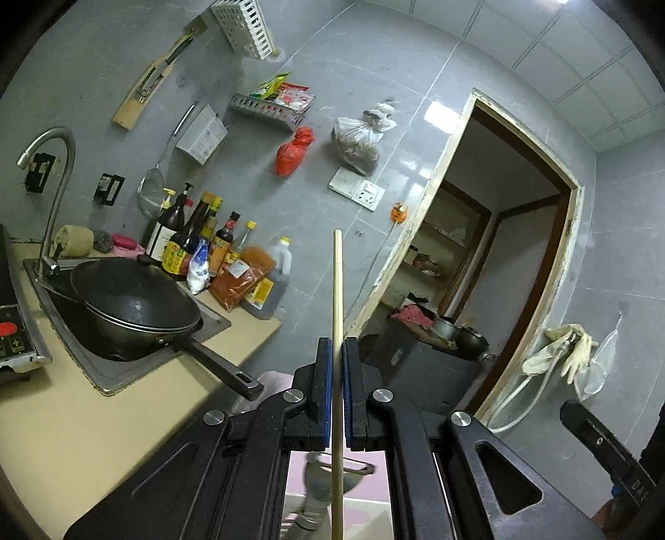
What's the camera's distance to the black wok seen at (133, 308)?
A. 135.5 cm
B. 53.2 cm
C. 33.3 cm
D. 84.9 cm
C

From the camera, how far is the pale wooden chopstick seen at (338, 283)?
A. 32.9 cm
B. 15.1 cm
B

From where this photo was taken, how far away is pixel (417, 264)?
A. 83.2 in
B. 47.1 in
A

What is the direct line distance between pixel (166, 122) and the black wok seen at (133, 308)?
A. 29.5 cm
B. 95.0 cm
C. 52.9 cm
C

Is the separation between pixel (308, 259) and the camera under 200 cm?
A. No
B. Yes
B

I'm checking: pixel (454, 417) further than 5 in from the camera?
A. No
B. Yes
A

